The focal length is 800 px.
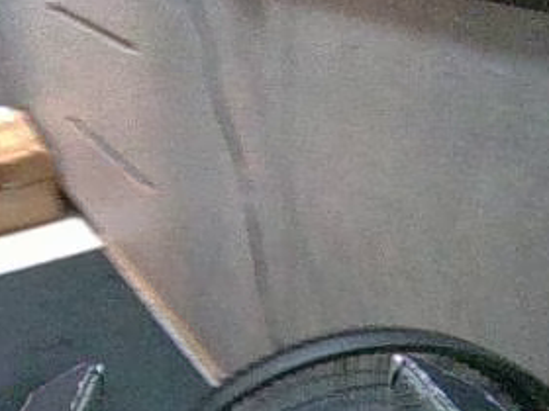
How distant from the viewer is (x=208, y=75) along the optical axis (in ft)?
3.789

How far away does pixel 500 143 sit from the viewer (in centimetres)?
69.9

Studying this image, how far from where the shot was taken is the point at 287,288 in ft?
3.634

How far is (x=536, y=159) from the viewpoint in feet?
2.194

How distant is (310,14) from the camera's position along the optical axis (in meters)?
0.909

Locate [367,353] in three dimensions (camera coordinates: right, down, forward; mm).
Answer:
(60, 97, 533)

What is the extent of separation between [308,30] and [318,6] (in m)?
0.032

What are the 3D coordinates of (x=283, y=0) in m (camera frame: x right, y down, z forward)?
(0.006, -0.231, 0.951)

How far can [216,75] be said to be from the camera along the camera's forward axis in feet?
3.729

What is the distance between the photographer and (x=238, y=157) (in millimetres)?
1142

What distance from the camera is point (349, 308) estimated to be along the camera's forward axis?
0.981 metres

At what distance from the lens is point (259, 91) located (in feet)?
3.416

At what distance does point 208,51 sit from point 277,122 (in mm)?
186

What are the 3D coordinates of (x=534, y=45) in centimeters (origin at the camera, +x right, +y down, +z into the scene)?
(18.7, -11.5, 64.2)
